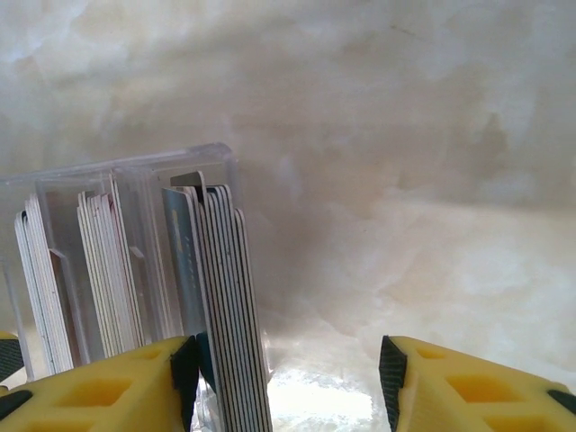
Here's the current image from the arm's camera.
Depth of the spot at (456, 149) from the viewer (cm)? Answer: 12.8
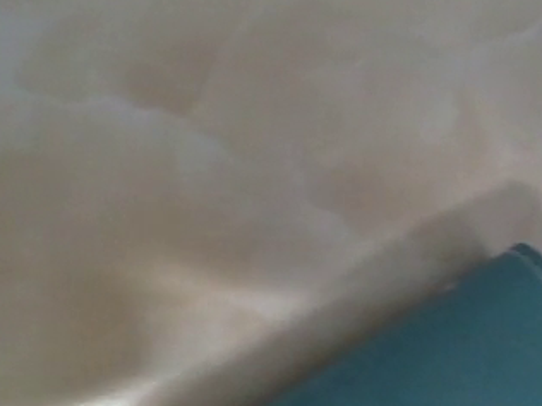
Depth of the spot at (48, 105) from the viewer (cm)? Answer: 9.1
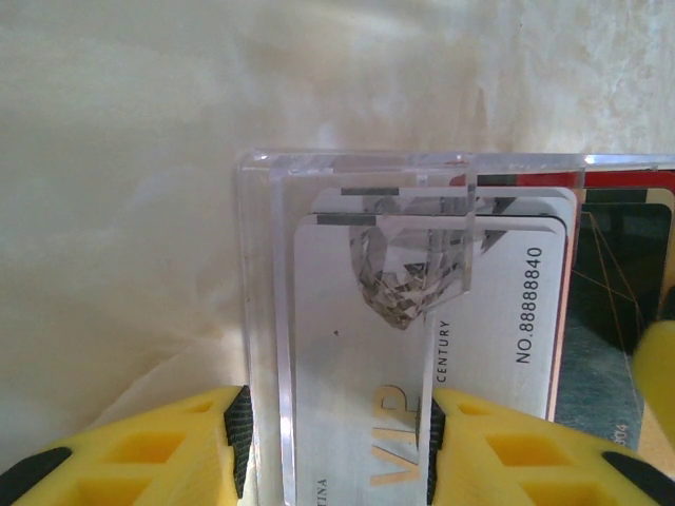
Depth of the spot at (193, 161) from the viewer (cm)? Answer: 8.3
